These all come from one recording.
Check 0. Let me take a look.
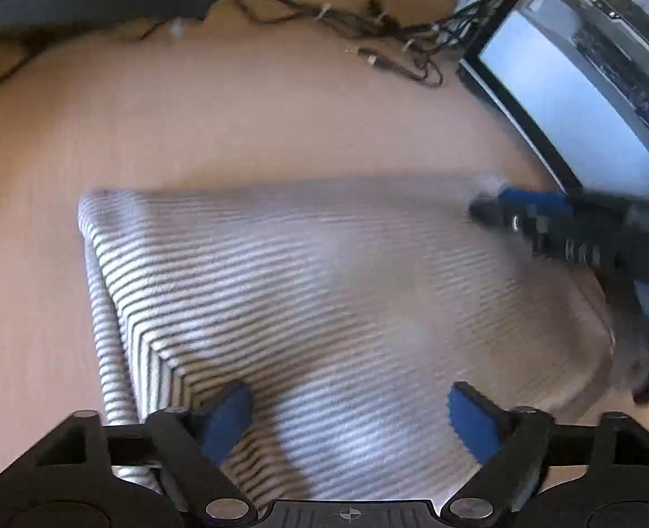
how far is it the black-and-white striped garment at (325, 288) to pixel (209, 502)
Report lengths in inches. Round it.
4
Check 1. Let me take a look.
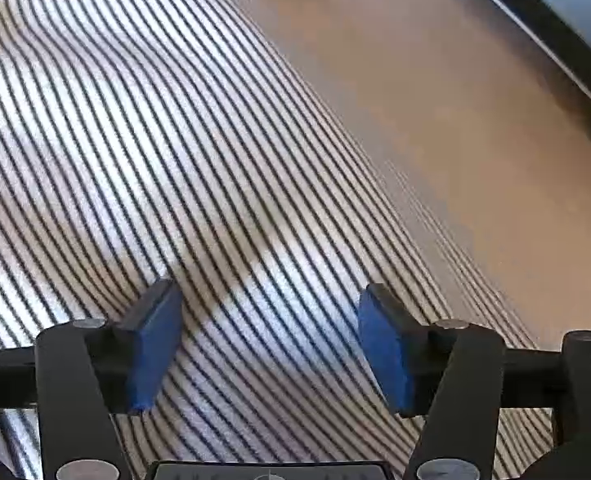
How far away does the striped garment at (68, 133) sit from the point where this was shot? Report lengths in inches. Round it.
6
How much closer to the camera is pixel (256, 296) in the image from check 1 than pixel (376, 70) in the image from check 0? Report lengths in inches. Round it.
9
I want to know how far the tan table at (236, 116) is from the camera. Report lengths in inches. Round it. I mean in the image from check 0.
11
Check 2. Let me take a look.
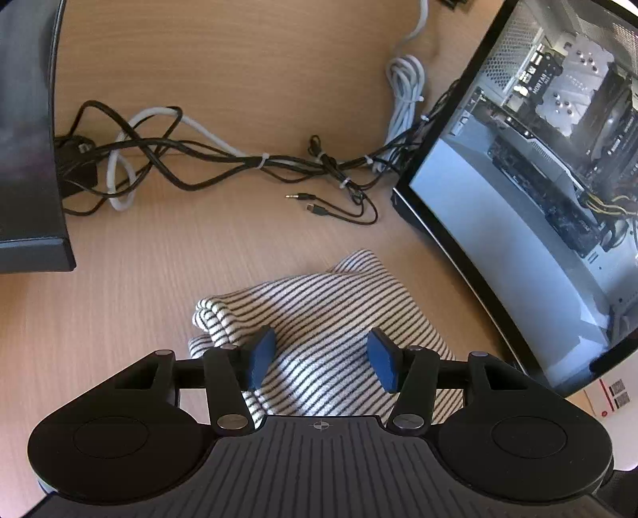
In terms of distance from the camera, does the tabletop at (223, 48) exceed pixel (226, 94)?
No
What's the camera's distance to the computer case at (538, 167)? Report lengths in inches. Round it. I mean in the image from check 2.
10
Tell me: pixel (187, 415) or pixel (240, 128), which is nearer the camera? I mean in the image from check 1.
pixel (187, 415)
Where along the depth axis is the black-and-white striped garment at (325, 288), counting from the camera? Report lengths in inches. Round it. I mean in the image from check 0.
7
